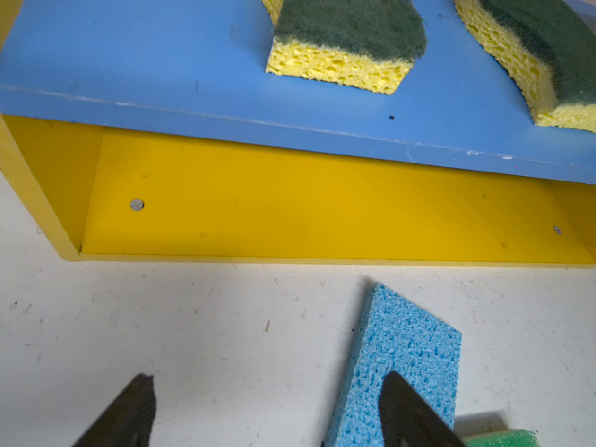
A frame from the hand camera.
Where would you grab the blue sponge seen at (404,342), its right or left side, to pull it in toward the middle of the image?
(A) right (B) left
B
Suppose the left side of the image were blacked out. Would the blue sponge seen at (404,342) be hidden?
(A) no (B) yes
A
